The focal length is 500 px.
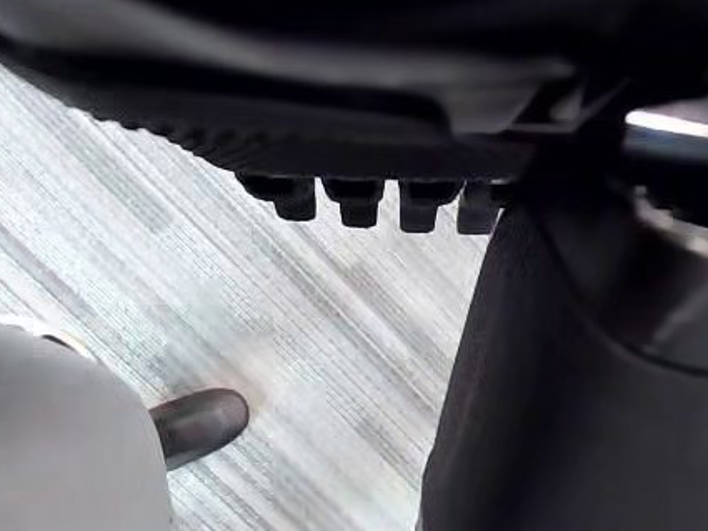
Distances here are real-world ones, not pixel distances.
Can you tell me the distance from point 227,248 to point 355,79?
0.559 metres

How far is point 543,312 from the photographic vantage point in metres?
0.051

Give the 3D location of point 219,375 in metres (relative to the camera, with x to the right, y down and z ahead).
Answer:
(-0.150, 0.123, 0.567)

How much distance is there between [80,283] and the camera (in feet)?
1.815

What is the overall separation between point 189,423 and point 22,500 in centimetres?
39.8

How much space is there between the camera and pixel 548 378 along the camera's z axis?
0.050 meters

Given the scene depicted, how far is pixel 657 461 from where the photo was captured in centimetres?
4.4

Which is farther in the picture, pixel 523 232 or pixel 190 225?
pixel 190 225

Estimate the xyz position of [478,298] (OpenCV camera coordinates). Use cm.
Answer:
(1.9, 0.5, 7.2)

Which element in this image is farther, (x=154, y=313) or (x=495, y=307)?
(x=154, y=313)

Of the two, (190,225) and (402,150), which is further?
(190,225)

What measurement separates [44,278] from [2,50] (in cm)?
57.2

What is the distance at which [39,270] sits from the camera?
54.9 cm

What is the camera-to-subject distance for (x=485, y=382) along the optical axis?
5.9 cm

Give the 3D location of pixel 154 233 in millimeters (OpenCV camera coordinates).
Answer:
(-221, -35, 575)

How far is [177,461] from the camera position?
52.3cm

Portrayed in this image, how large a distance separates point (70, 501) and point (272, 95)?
6.23 inches

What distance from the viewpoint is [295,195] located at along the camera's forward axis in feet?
0.390

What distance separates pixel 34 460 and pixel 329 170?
0.455 feet

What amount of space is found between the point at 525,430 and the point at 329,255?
566mm

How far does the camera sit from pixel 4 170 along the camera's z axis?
0.558 meters
